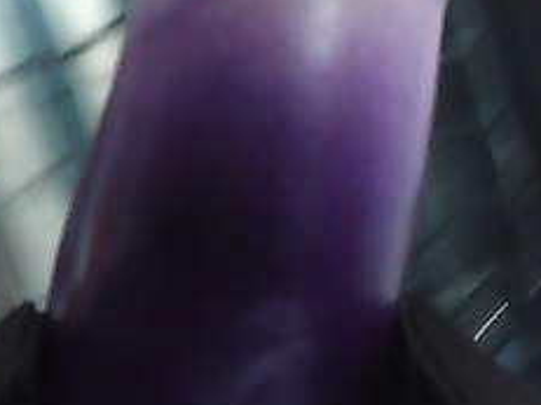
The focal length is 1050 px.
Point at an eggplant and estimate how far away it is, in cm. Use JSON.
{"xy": [226, 282], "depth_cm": 10.1}
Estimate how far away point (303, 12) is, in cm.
10.4
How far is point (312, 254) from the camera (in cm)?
10.2
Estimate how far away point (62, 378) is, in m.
0.107
